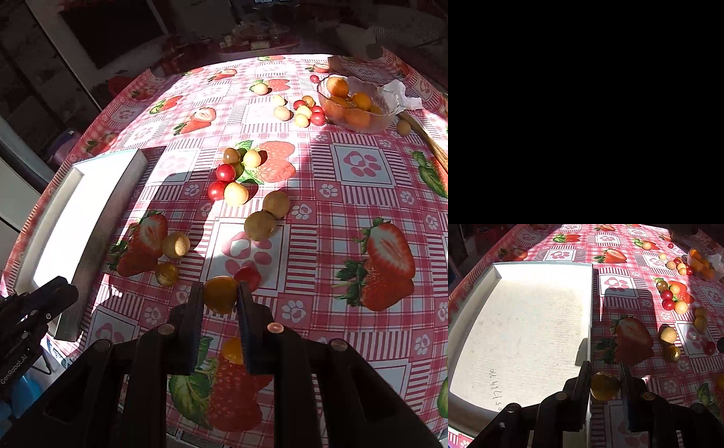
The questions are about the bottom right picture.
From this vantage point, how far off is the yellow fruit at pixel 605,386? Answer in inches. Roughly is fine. ~5 inches
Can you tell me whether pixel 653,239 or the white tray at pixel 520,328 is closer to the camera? The white tray at pixel 520,328
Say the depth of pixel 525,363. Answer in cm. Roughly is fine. ~19 centimetres
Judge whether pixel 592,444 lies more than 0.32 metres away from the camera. Nope
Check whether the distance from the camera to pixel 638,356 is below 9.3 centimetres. Nope
